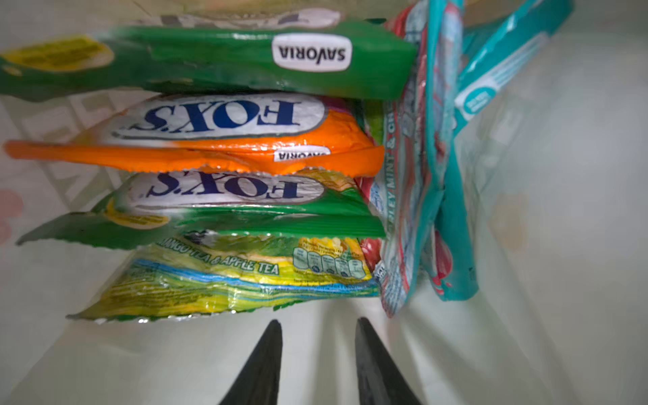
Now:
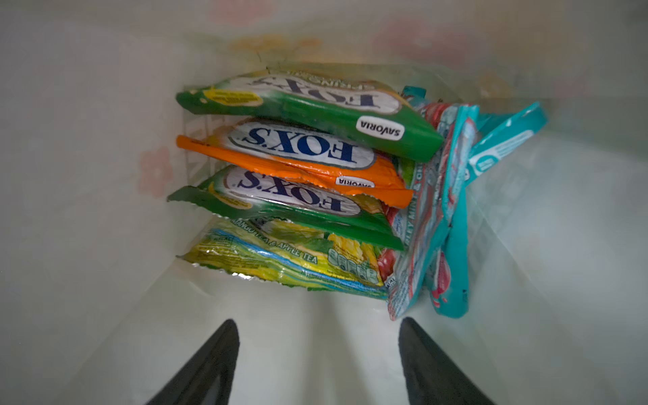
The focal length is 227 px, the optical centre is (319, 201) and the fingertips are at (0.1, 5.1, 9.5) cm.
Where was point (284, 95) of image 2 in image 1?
[140, 30]
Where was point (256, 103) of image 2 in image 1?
[106, 58]
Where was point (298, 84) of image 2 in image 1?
[181, 19]
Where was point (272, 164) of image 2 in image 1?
[166, 154]
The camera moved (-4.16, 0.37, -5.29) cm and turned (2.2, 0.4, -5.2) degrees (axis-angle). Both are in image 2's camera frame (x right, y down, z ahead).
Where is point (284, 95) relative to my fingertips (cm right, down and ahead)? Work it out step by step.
In image 1: (140, 30)
Lens distortion: small
Corrected for the turn = (140, 30) rotated by (-2.2, -0.4, 5.2) degrees = (158, 27)
Disparity in x = 158 - 284 = -126 px
Pixels from centre = 158 - 319 = -161 px
Depth = (focal length * move right - pixels from centre * move ahead) / disparity = (227 * (-4.16) - (-161) * (-5.29)) / (-126) = (-944.32 - 851.69) / (-126) = -1796.01 / (-126) = 14.3 cm
Right of the camera ~ -2.2 cm
Down from the camera ~ -6.3 cm
From the fingertips = (right, down, depth) - fingertips = (-2.2, -6.3, 14.3) - (0.1, 5.1, 9.5) = (-2.3, -11.4, 4.8) cm
Would closing now pinch that exact spot? no
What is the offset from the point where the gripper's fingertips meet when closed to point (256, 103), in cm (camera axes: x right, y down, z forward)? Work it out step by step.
In image 1: (106, 58)
Lens distortion: small
Corrected for the turn = (106, 58) rotated by (-2.2, -0.4, 5.2) degrees = (122, 51)
Disparity in x = 122 - 256 = -134 px
Pixels from centre = 122 - 319 = -197 px
Depth = (focal length * move right - pixels from centre * move ahead) / disparity = (227 * (-4.16) - (-197) * (-5.29)) / (-134) = (-944.32 - 1042.13) / (-134) = -1986.45 / (-134) = 14.8 cm
Right of the camera ~ -4.1 cm
Down from the camera ~ -6.0 cm
From the fingertips = (right, down, depth) - fingertips = (-4.1, -6.0, 14.8) - (0.1, 5.1, 9.5) = (-4.2, -11.1, 5.3) cm
Would closing now pinch that exact spot? no
